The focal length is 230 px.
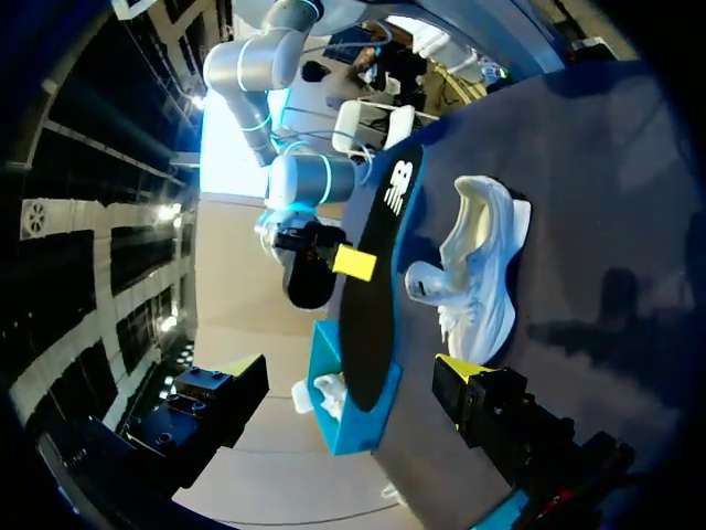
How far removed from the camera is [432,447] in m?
0.365

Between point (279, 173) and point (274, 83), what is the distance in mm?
185

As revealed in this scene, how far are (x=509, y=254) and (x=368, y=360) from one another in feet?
0.835

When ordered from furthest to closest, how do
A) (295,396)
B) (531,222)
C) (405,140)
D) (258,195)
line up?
(258,195), (295,396), (405,140), (531,222)

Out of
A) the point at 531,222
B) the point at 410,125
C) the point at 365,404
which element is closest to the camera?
the point at 365,404

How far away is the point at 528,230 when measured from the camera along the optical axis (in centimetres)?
27.4

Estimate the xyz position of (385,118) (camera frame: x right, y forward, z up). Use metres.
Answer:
(0.320, 1.824, 1.408)

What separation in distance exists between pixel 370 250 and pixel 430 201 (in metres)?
0.372

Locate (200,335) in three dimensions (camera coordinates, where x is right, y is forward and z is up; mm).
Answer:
(-1797, 2287, -771)

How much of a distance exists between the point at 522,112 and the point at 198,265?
273.9 cm

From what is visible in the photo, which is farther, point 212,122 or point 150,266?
point 150,266

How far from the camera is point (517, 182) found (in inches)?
11.45

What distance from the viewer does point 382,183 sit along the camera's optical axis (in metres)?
0.226

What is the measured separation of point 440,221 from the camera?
1.560 feet

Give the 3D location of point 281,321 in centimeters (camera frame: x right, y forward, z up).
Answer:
(-83.4, 268.5, -62.0)

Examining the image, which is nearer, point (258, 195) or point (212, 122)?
point (212, 122)

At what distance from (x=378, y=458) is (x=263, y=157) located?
98.4 cm

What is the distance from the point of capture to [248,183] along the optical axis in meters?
1.822

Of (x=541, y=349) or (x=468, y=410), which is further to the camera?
(x=541, y=349)

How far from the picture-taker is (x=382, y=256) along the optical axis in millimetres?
195

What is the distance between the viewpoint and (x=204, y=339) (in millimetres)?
2277

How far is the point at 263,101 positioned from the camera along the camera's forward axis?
42.6 cm

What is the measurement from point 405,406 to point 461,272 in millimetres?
385
